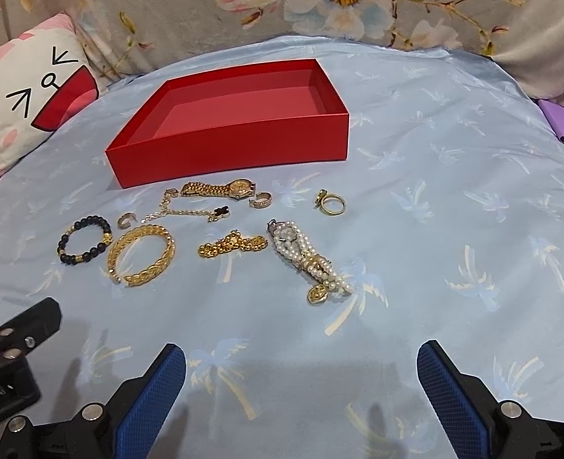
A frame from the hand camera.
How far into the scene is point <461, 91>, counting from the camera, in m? around 0.433 meters
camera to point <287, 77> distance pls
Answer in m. around 0.449 meters
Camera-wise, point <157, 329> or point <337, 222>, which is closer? point <157, 329>
